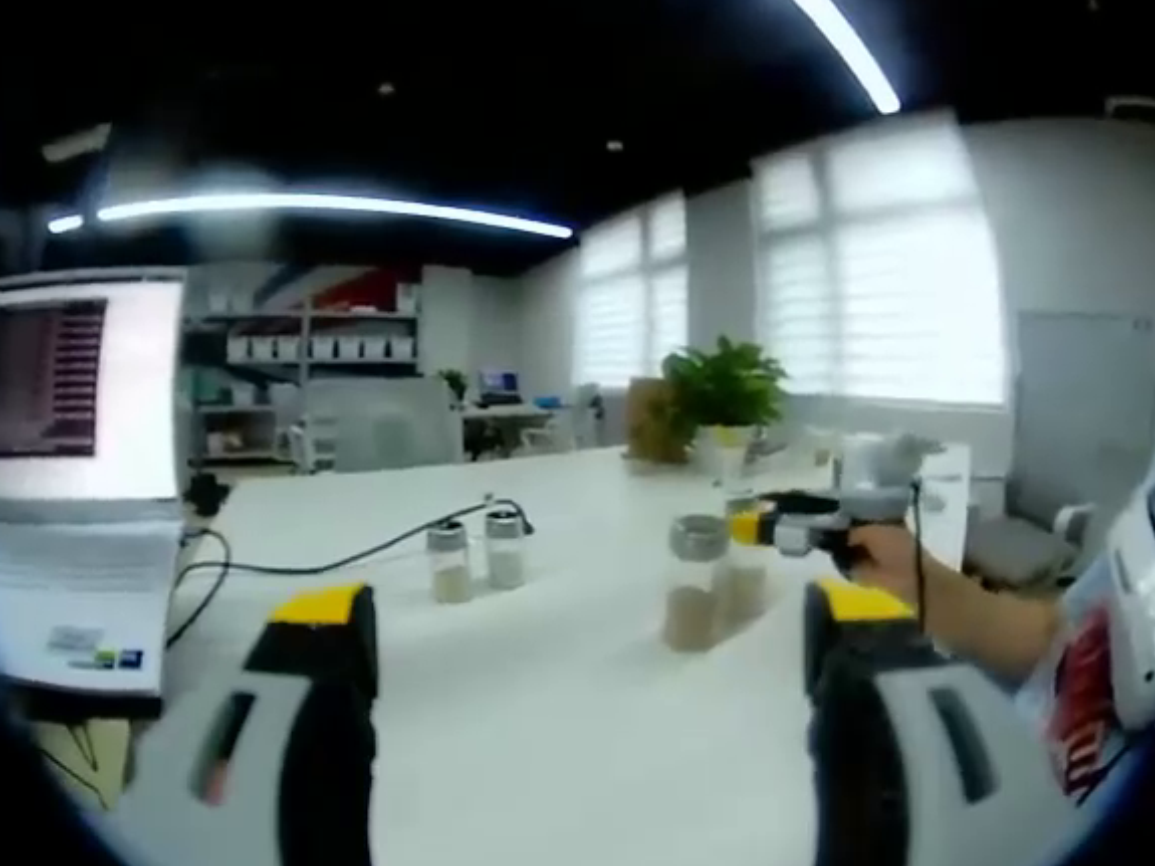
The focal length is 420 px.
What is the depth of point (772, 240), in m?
2.597
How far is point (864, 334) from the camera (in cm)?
213.0
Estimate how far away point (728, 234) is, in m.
2.895
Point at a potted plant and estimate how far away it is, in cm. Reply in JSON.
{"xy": [726, 390], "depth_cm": 105.2}
